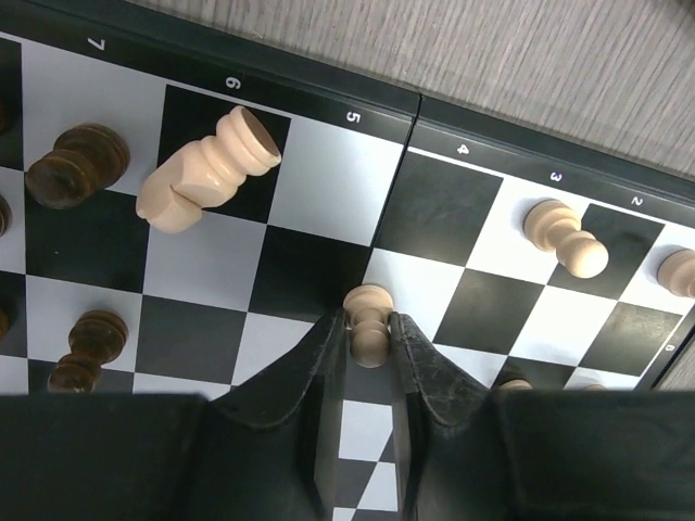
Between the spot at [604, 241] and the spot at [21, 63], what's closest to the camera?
The spot at [21, 63], by the look of it.
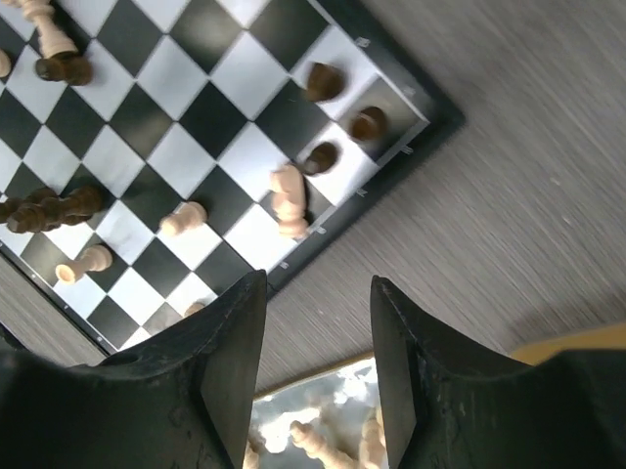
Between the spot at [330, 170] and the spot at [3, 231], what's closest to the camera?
The spot at [330, 170], by the look of it.
